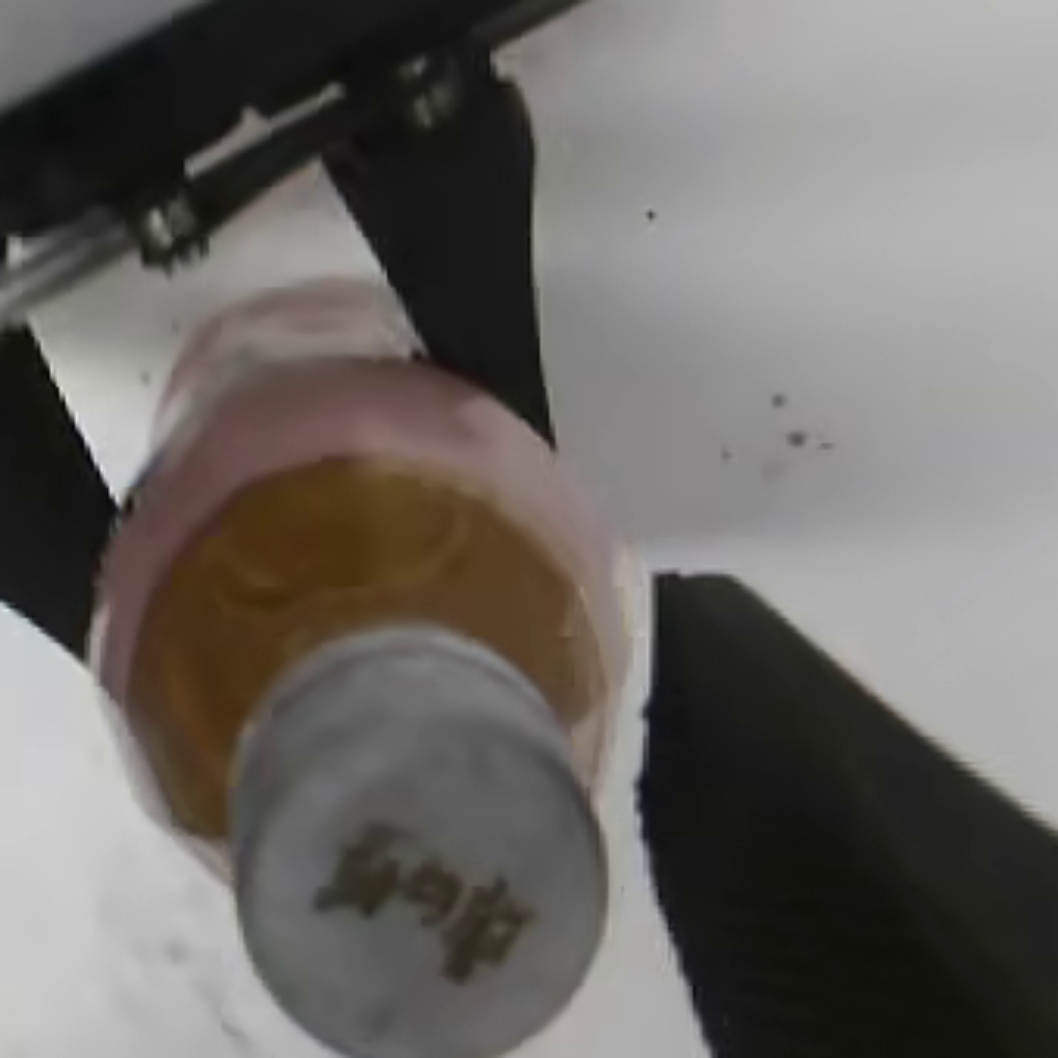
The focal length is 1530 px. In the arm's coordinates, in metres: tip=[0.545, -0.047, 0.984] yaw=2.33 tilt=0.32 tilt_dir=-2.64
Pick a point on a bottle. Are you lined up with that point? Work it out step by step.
Bottle: pixel (366, 547)
Going straight down, the gripper lands at: (314, 700)
Offset right in the image ≈ 0.007 m
Offset up in the image ≈ 0.007 m
Image right, in the arm's axes = (cos(yaw), sin(yaw)) = (cos(2.33), sin(2.33)) = (-0.688, 0.725)
Image up, in the arm's axes = (-sin(yaw), cos(yaw)) = (-0.725, -0.688)
Move = offset right × image right + offset up × image up = 0.007 × (-0.688, 0.725) + 0.007 × (-0.725, -0.688) = (-0.010, 0.000) m
Goal = tip + move = (0.545, -0.047) + (-0.010, 0.000) = (0.535, -0.047) m
Distance to move = √((-0.010)² + 0.000²) = 0.010 m
Lined up (within 0.02 m)? 0.010 < 0.02, so yes
